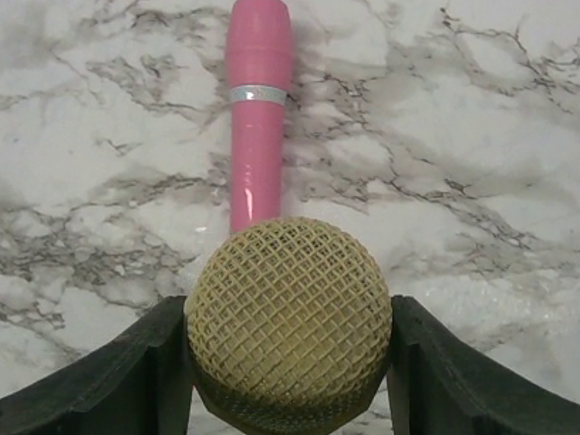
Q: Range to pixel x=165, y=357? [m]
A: It's 0.113 m away.
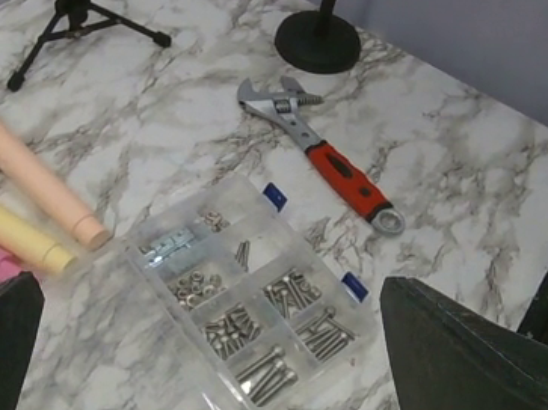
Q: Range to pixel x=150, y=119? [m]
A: It's 0.656 m away.
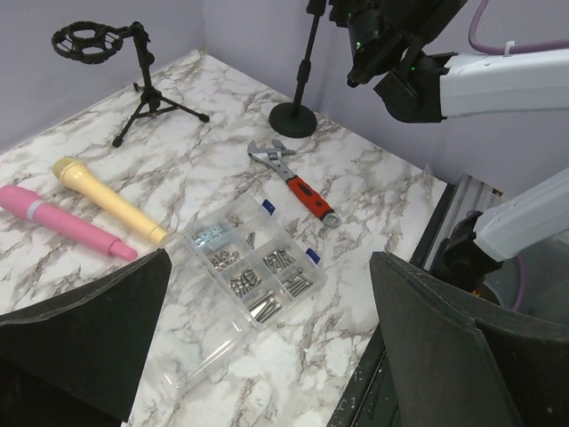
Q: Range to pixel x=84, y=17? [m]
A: It's 0.631 m away.
